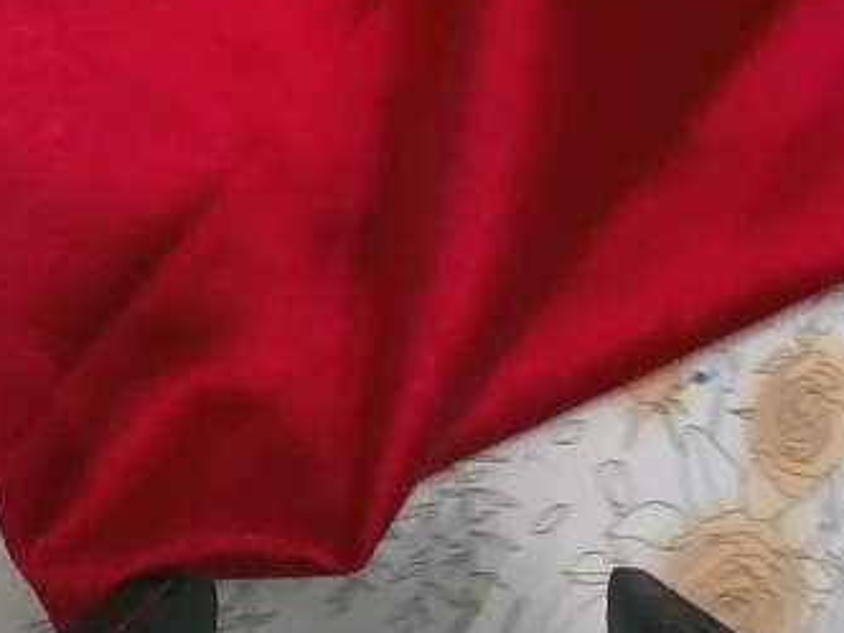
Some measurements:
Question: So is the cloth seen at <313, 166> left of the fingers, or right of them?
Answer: left

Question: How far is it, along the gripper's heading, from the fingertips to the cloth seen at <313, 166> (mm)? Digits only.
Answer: 47

